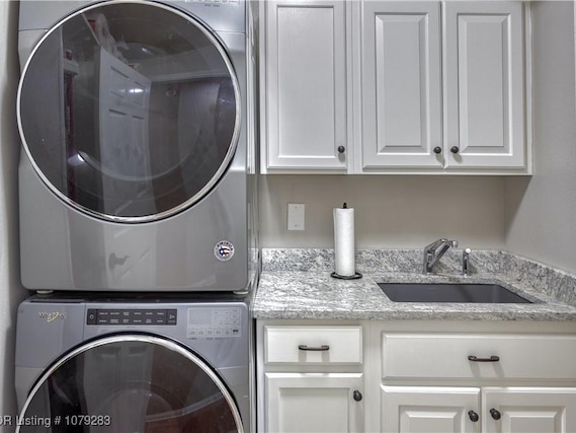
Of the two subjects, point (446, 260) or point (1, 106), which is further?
point (446, 260)

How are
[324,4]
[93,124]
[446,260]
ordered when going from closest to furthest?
1. [93,124]
2. [324,4]
3. [446,260]

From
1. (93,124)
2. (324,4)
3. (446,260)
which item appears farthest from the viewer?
(446,260)

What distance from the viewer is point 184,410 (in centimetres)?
105

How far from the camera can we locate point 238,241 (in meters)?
1.10

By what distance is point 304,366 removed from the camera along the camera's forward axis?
122cm

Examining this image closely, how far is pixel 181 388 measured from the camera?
1.05m

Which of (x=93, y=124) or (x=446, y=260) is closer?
(x=93, y=124)

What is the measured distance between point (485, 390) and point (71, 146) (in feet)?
5.01

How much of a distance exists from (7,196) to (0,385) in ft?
1.94

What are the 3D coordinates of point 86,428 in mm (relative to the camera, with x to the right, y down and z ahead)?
(-590, 619, 1040)

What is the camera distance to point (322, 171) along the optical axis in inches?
61.2

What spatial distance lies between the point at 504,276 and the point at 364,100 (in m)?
1.07

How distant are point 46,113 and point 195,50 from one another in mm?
492

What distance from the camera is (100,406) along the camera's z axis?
3.42ft

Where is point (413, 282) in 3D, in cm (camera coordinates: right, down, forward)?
(58, 30, 169)

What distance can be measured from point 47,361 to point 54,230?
387 mm

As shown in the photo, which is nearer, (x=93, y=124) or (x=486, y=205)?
(x=93, y=124)

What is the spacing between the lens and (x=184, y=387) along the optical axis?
105 centimetres

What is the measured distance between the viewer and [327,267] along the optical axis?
179 centimetres

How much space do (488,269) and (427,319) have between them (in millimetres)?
772

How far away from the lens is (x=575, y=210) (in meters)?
1.31

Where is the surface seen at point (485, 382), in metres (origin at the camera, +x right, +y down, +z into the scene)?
(0.65, 0.55, 1.21)
